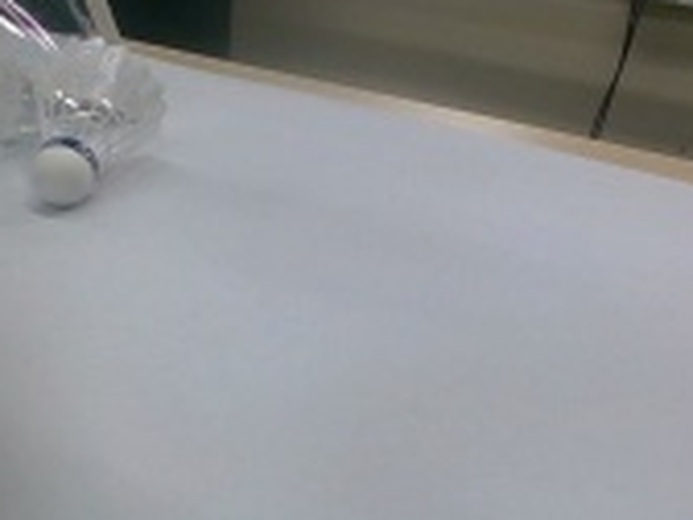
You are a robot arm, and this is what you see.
depth check: point (261, 187) beyond point (447, 35)? -> No.
What is the depth value of point (208, 468), in centimeters? -> 22.9
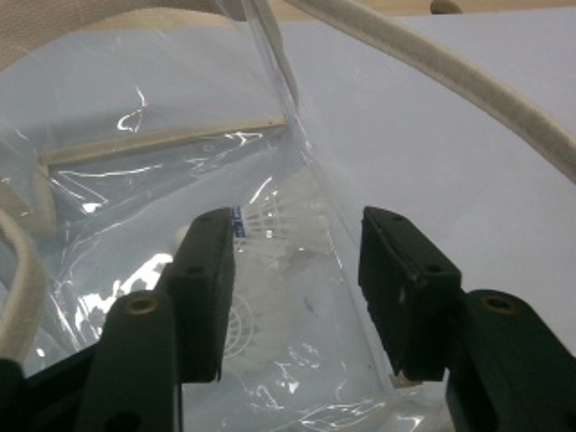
depth check: point (22, 184) beyond point (290, 162)? -> No.
What is the depth value of point (562, 184), in centimeters? -> 42.6
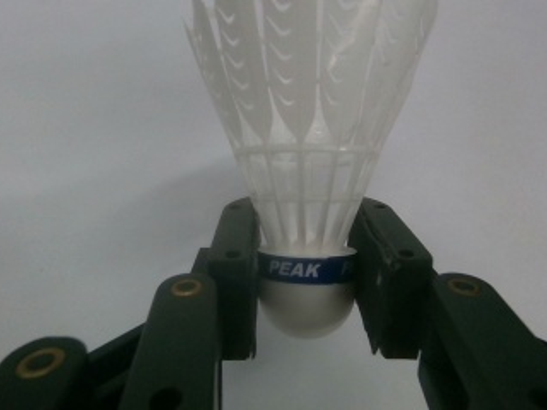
depth check: point (546, 265) beyond point (236, 246)? -> Yes.
What is the depth value of point (2, 275), in centimeters? -> 12.9
